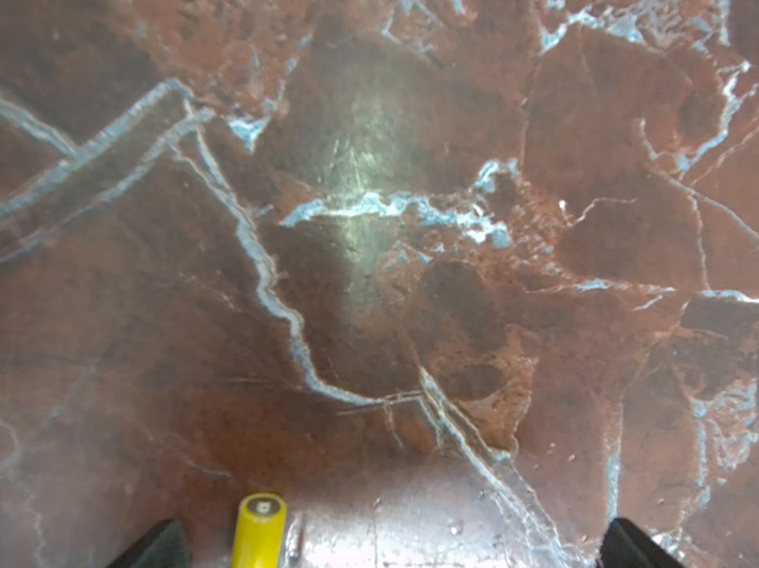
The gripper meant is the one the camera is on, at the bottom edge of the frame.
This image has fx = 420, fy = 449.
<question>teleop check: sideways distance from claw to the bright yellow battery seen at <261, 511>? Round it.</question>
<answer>3 centimetres left</answer>
